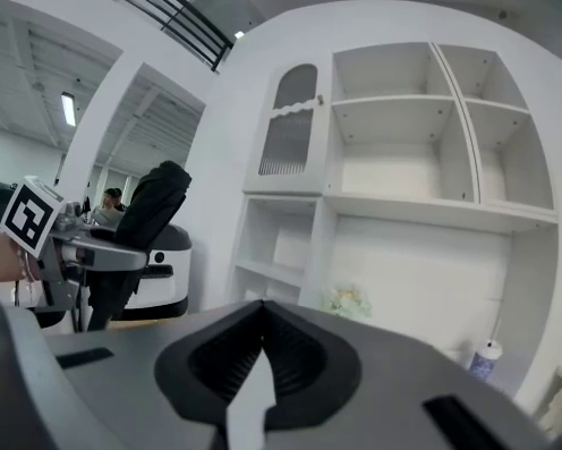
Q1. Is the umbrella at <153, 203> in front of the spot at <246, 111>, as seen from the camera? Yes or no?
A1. yes

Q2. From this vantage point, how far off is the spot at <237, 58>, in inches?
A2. 55.4

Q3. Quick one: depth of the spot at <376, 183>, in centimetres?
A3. 61.4

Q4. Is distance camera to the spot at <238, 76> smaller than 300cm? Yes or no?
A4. yes

